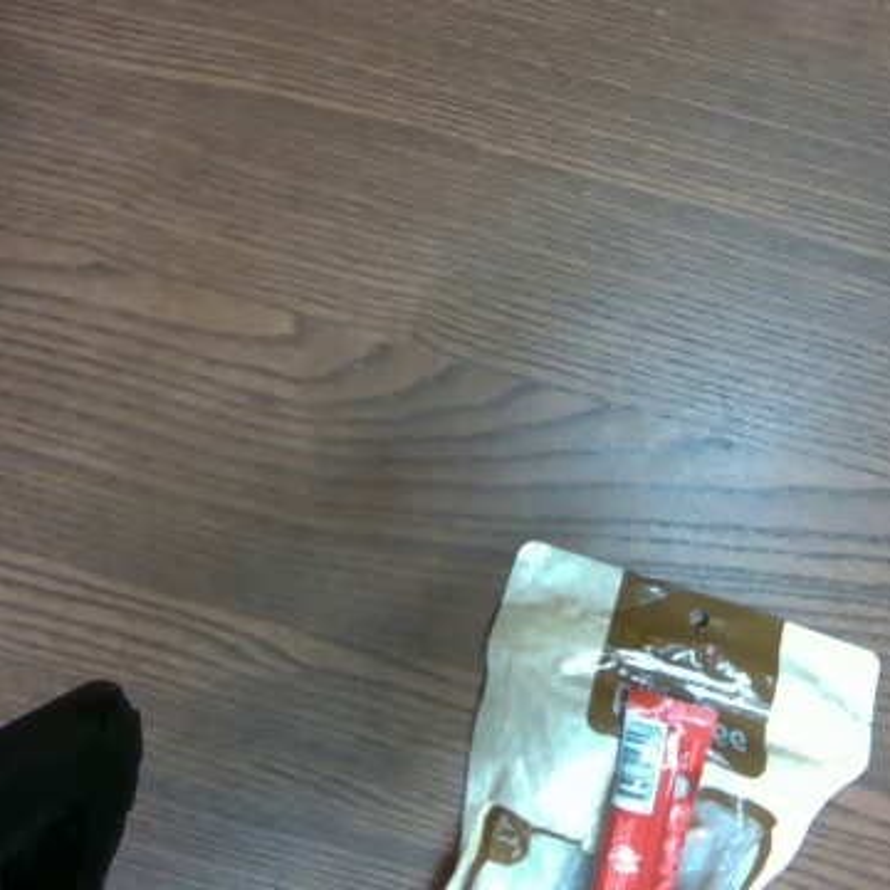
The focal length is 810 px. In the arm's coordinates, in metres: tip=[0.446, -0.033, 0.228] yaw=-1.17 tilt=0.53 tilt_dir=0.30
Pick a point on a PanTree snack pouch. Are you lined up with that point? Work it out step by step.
PanTree snack pouch: at (604, 631)
Spot straight below the gripper: (519, 571)
Offset right in the picture ≈ 0.034 m
Offset up in the picture ≈ -0.024 m
Picture right, in the arm's axes = (cos(yaw), sin(yaw)) = (cos(-1.17), sin(-1.17)) = (0.390, -0.921)
Picture up, in the arm's axes = (-sin(yaw), cos(yaw)) = (0.921, 0.390)
Move = offset right × picture right + offset up × picture up = 0.034 × (0.390, -0.921) + (-0.024) × (0.921, 0.390) = (-0.009, -0.041) m
Goal = tip + move = (0.446, -0.033) + (-0.009, -0.041) = (0.437, -0.074) m
Length of the move = √((-0.009)² + (-0.041)²) = 0.042 m
Lined up (within 0.02 m)? 0.042 ≥ 0.02, so no
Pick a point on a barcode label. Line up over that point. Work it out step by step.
Barcode label: at (641, 730)
Spot straight below the gripper: (519, 571)
Offset right in the picture ≈ 0.048 m
Offset up in the picture ≈ -0.059 m
Picture right, in the arm's axes = (cos(yaw), sin(yaw)) = (cos(-1.17), sin(-1.17)) = (0.390, -0.921)
Picture up, in the arm's axes = (-sin(yaw), cos(yaw)) = (0.921, 0.390)
Move = offset right × picture right + offset up × picture up = 0.048 × (0.390, -0.921) + (-0.059) × (0.921, 0.390) = (-0.036, -0.067) m
Goal = tip + move = (0.446, -0.033) + (-0.036, -0.067) = (0.410, -0.100) m
Length of the move = √((-0.036)² + (-0.067)²) = 0.076 m
Lined up to begin with (within 0.02 m)? 0.076 ≥ 0.02, so no
